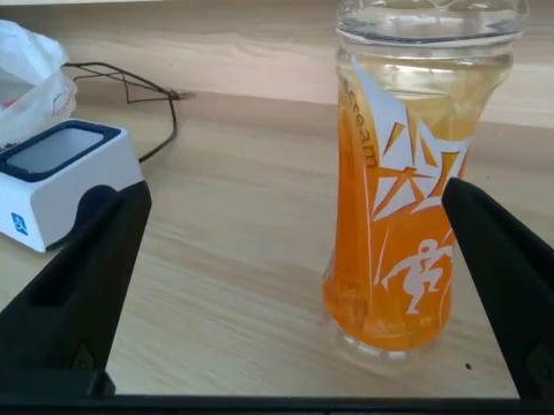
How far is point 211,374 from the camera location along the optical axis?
0.22 metres

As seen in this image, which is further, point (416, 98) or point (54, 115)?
point (54, 115)

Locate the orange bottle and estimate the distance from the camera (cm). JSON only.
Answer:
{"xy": [411, 197], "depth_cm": 14.8}

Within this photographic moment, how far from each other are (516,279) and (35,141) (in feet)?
1.29

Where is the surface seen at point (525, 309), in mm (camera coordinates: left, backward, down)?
(-53, -81, 22)

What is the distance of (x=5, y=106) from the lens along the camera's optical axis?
47.9 cm

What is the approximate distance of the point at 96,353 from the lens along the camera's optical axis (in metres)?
0.08

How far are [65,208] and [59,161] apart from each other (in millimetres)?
43

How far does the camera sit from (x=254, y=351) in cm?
23.2

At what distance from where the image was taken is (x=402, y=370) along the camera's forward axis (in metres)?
0.22

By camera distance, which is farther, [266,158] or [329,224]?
[266,158]

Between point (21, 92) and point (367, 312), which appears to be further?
point (21, 92)

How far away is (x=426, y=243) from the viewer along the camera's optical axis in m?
0.16

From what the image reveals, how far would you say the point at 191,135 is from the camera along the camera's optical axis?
0.52 m

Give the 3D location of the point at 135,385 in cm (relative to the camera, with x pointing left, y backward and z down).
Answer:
(8.2, -21.7, 10.3)

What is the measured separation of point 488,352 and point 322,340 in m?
0.10

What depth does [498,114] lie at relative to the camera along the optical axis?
0.48 metres
